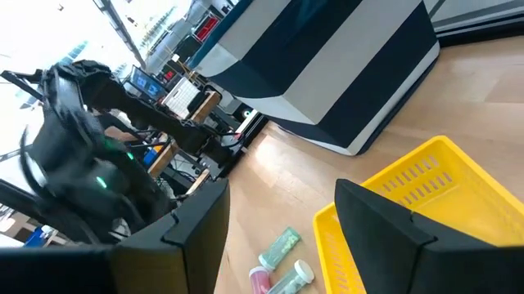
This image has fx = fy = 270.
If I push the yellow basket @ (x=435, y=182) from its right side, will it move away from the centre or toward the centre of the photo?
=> toward the centre
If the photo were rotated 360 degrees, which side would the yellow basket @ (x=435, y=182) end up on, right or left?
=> right
